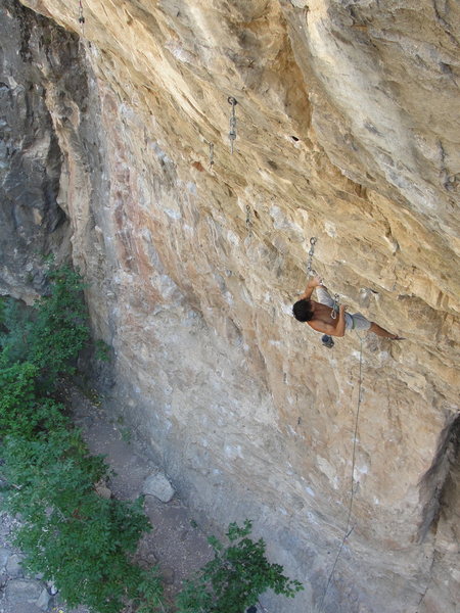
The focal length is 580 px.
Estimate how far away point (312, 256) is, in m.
3.625
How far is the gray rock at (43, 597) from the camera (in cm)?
594.9
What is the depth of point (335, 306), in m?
3.777
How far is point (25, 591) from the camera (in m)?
6.070
